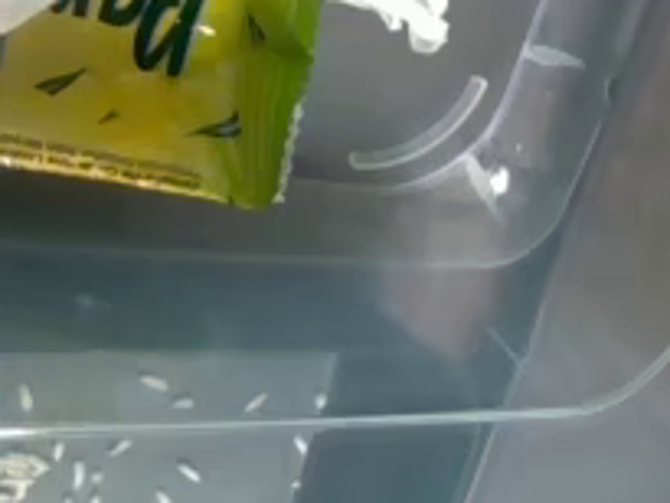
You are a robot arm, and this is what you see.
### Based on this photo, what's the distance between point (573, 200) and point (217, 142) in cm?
10.4 cm

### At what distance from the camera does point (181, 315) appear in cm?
21.4 cm

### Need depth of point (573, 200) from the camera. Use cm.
23.9 cm

